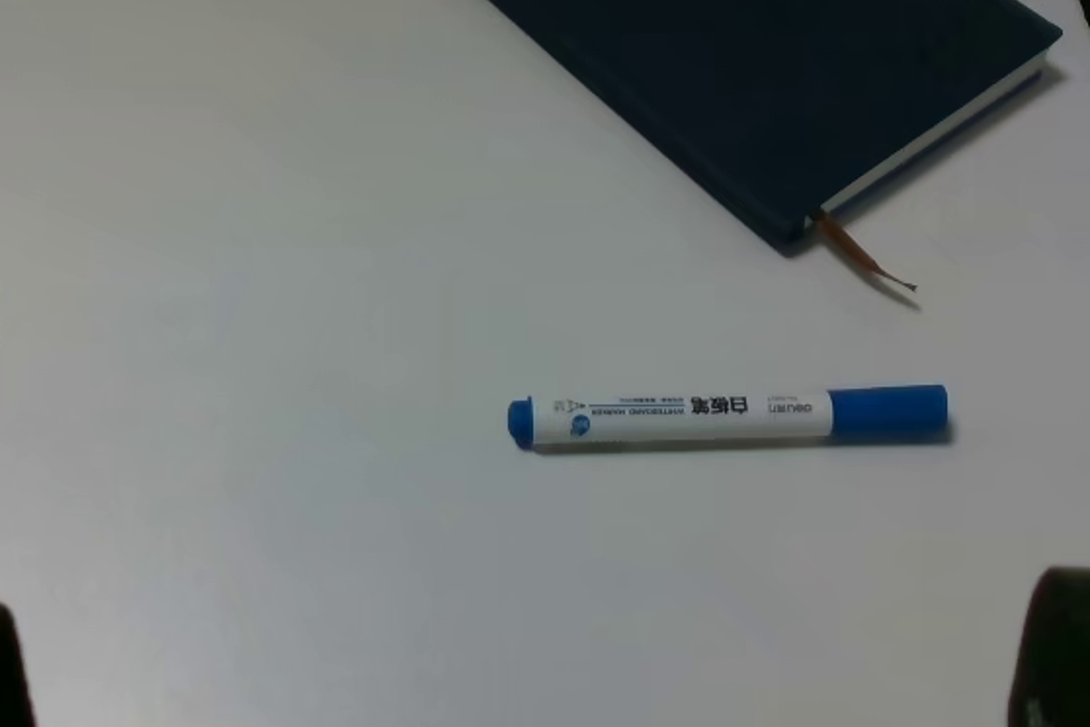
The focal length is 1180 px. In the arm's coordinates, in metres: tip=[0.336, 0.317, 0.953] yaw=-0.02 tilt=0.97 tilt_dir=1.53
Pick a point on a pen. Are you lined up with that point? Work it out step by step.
Pen: at (880, 415)
Where the gripper would land if lowered vertically: below the image
Error right in the image ≈ 0.136 m
Error up in the image ≈ 0.158 m
Image right, in the arm's axes = (cos(yaw), sin(yaw)) = (cos(-0.02), sin(-0.02)) = (1.000, -0.020)
Image up, in the arm's axes = (-sin(yaw), cos(yaw)) = (0.020, 1.000)
Move = error right × image right + error up × image up = 0.136 × (1.000, -0.020) + 0.158 × (0.020, 1.000) = (0.139, 0.155) m
New position = tip + move = (0.336, 0.317) + (0.139, 0.155) = (0.475, 0.472) m
Distance to move = √(0.139² + 0.155²) = 0.208 m
Lined up (within 0.02 m)? 0.208 ≥ 0.02, so no
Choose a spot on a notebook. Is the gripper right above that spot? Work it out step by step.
Notebook: at (792, 53)
Where the gripper would land if lowered vertically: below the image
Error right in the image ≈ 0.131 m
Error up in the image ≈ 0.322 m
Image right, in the arm's axes = (cos(yaw), sin(yaw)) = (cos(-0.02), sin(-0.02)) = (1.000, -0.020)
Image up, in the arm's axes = (-sin(yaw), cos(yaw)) = (0.020, 1.000)
Move = error right × image right + error up × image up = 0.131 × (1.000, -0.020) + 0.322 × (0.020, 1.000) = (0.137, 0.319) m
New position = tip + move = (0.336, 0.317) + (0.137, 0.319) = (0.473, 0.636) m
Distance to move = √(0.137² + 0.319²) = 0.347 m
Lined up (within 0.02 m)? 0.347 ≥ 0.02, so no
